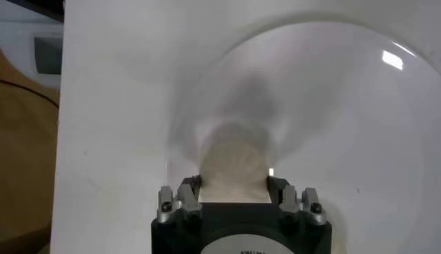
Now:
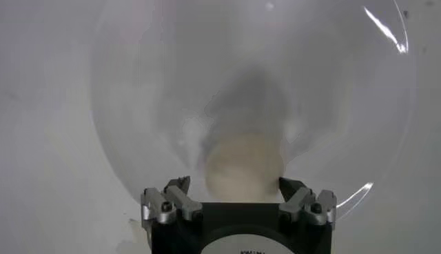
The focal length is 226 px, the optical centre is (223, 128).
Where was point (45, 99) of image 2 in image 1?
[120, 185]
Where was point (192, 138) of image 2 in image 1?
hidden
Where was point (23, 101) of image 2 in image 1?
[102, 187]
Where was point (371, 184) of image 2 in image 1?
out of view
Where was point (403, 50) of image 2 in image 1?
out of view
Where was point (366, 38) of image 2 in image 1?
[421, 119]
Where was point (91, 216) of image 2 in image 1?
out of view
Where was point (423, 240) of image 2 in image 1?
out of view
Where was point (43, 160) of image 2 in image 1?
[118, 240]
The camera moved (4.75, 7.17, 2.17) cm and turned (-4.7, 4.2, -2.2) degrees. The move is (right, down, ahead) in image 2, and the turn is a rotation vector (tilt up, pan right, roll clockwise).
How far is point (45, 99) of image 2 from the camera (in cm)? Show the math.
Same point in image 1: (120, 185)
Lens distortion: small
Without the rotation = (120, 185) rotated by (4.7, -4.2, 2.2) degrees = (99, 163)
Parallax in y = 163 − 99 = 64 px
Pixels from centre = 163 − 128 = 35 px
Depth = (focal length × move down − pixels from centre × move ahead) / parallax = (226 × 7.17 − 35 × 2.17) / 64 = (1620.42 − 75.95) / 64 = 1544.47 / 64 = 24.1 cm
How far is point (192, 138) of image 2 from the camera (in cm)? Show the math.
Same point in image 1: hidden, so can't triangulate
Depth ≈ 24.5 cm
